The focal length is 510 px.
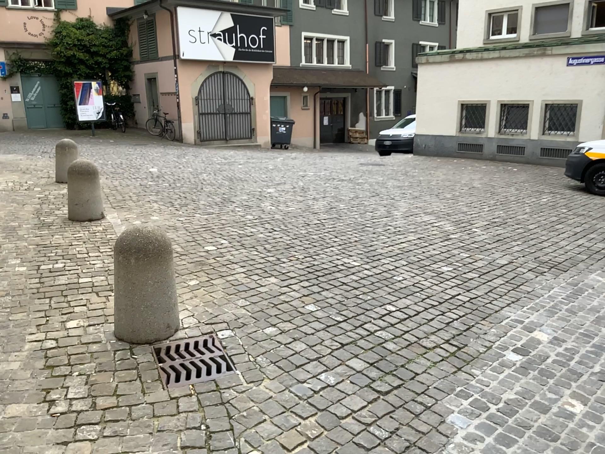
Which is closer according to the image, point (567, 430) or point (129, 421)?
point (129, 421)

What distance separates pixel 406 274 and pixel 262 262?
132 cm

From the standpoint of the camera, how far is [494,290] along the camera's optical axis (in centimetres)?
438

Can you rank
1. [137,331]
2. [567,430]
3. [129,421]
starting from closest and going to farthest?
1. [129,421]
2. [567,430]
3. [137,331]

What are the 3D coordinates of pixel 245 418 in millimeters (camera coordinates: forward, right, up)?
(2389, -243, -900)

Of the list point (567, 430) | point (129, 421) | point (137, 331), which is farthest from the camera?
point (137, 331)

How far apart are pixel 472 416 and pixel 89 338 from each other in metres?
2.25

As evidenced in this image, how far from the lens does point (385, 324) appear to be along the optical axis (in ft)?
11.6

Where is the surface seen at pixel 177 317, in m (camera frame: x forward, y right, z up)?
(3.28, -0.78, -0.58)

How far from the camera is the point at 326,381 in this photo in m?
2.76

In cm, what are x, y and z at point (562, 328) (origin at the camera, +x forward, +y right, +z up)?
(374, 196, -75)

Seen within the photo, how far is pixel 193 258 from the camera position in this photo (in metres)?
4.64

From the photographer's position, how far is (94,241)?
5.00 m

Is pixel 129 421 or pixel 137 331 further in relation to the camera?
pixel 137 331

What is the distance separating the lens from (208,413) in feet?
7.91

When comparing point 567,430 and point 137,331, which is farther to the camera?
point 137,331

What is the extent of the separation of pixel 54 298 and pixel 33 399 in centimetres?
137

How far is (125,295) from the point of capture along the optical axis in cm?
299

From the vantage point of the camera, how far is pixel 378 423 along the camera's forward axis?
7.99 feet

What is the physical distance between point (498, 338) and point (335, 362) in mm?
1262

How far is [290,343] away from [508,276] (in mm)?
2585

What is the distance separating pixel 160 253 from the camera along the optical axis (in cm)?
298

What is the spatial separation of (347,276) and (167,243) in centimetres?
190
